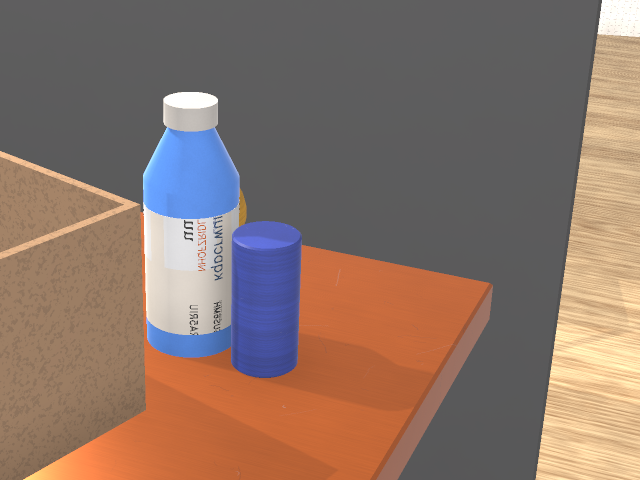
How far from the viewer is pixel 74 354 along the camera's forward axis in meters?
0.577

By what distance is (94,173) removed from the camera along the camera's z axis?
1.185 m

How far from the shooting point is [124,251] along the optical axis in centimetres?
58.4

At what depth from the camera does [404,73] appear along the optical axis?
1.021 meters

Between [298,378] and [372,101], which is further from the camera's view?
[372,101]

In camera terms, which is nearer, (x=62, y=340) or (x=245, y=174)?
(x=62, y=340)

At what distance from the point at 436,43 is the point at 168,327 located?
0.429 m

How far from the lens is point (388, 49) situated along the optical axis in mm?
1018

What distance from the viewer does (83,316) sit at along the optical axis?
1.884 ft

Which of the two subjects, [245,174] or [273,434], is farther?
[245,174]

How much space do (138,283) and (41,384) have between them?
0.071 meters

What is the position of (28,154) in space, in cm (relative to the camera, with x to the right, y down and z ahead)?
(-29.8, -8.8, 120.7)

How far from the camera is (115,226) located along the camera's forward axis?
57.4cm

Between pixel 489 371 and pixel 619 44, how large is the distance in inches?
119.11

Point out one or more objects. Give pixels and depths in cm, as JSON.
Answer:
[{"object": "cylinder", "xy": [265, 298], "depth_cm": 64.6}]

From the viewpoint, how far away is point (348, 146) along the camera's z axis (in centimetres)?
106.7

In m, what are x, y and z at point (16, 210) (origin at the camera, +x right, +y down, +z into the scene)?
(-0.165, -0.016, 0.641)

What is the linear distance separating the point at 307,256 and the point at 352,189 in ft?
0.904
